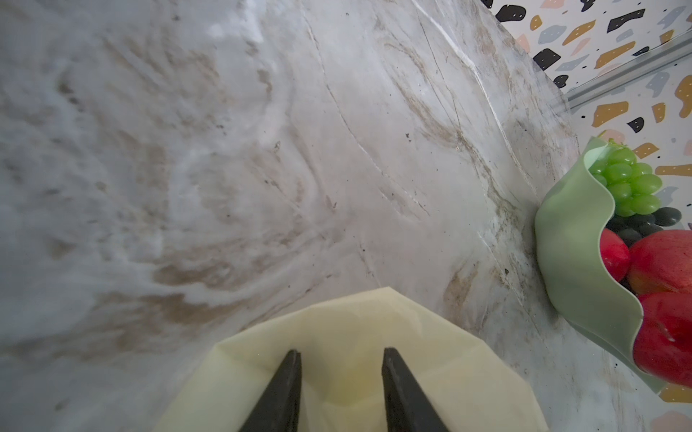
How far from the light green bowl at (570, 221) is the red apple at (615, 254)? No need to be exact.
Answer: 43 mm
